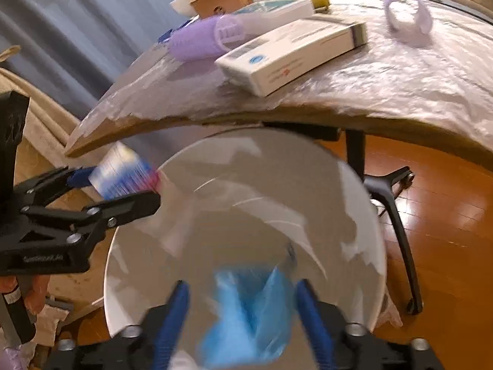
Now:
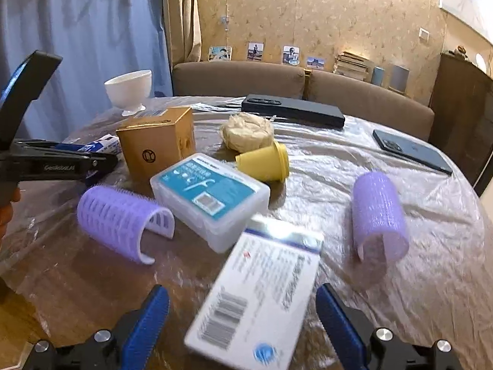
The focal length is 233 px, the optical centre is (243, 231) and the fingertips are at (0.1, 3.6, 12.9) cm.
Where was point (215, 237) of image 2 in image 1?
[270, 21]
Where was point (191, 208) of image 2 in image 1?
[252, 13]
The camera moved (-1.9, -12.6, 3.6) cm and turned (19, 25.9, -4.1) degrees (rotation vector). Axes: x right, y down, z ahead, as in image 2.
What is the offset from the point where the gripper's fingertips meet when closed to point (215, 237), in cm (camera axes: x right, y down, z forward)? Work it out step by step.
Match in image 1: (270, 21)
Lens distortion: too large to triangulate
Estimated depth ≈ 14.7 cm
Right of the camera = (x - centre x) × depth / focal length = (215 - 243) × 14.7 / 233 = -1.8 cm
Down from the camera = (y - centre y) × depth / focal length = (237 - 231) × 14.7 / 233 = 0.4 cm
From the fingertips = (right, down, depth) - fingertips = (-1.8, 0.4, 14.7) - (0.1, 3.6, 12.9) = (-1.9, -3.2, 1.8) cm
Would closing now pinch that exact spot? no
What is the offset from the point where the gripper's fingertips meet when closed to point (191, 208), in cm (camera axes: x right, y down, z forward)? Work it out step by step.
Match in image 1: (252, 13)
Lens distortion: too large to triangulate
Estimated depth ≈ 14.9 cm
Right of the camera ≈ -3.5 cm
Down from the camera ≈ -1.5 cm
From the fingertips = (right, down, depth) - fingertips = (-3.5, -1.5, 14.9) - (0.1, 3.6, 12.9) = (-3.6, -5.1, 2.0) cm
Would closing now pinch that exact spot? no
